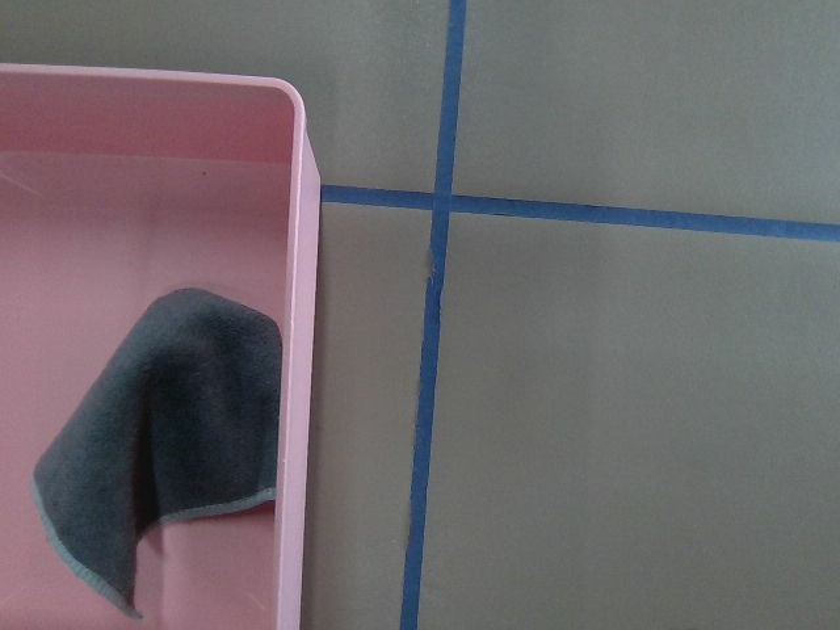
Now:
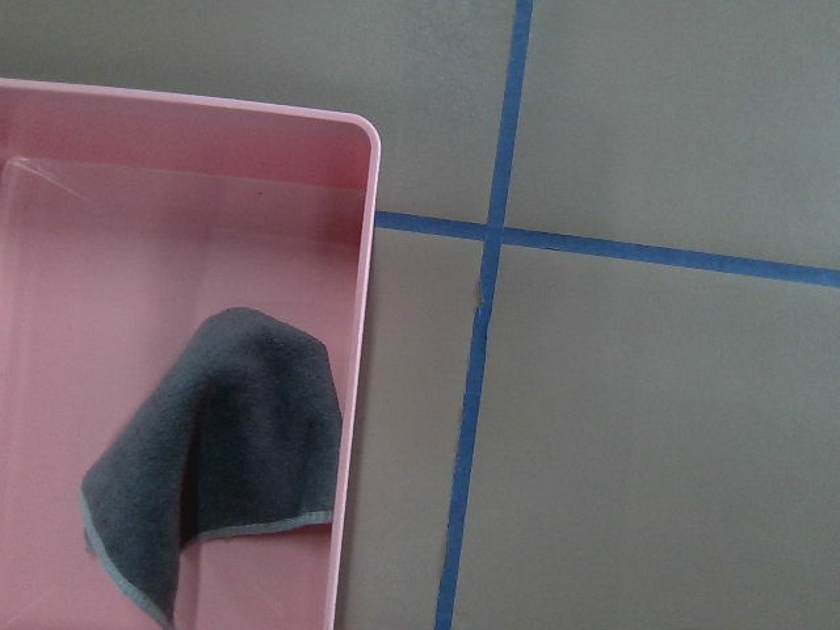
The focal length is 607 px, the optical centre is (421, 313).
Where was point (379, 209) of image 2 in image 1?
[326, 183]
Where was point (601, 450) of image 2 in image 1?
[561, 414]
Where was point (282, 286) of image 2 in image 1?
[231, 265]
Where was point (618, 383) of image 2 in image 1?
[574, 346]
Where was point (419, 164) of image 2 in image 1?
[363, 136]
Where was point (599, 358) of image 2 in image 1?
[553, 322]
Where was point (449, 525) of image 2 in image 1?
[411, 497]
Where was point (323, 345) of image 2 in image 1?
[273, 322]
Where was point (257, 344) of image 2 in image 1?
[205, 323]
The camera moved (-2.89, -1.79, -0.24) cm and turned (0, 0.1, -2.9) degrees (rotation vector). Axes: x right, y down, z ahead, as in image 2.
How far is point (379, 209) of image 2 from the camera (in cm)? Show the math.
Same point in image 1: (326, 183)
Lens distortion: small
Without the rotation = (326, 183) rotated by (0, -0.1, 2.9) degrees = (332, 178)
Parallax in x = 332 - 379 = -47 px
Pixels from centre = 332 - 421 = -89 px
Depth = (focal length · move right - pixels from centre · move ahead) / parallax = (607 · (-2.89) - (-89) · (-0.24)) / (-47) = (-1754.23 - 21.36) / (-47) = -1775.59 / (-47) = 37.8 cm
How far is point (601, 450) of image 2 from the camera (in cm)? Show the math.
Same point in image 1: (561, 414)
Lens distortion: small
Without the rotation = (561, 414) rotated by (0, -0.1, 2.9) degrees = (555, 421)
Parallax in x = 555 - 601 = -46 px
Pixels from centre = 555 - 421 = 134 px
Depth = (focal length · move right - pixels from centre · move ahead) / parallax = (607 · (-2.89) - 134 · (-0.24)) / (-46) = (-1754.23 - (-32.16)) / (-46) = -1722.07 / (-46) = 37.4 cm
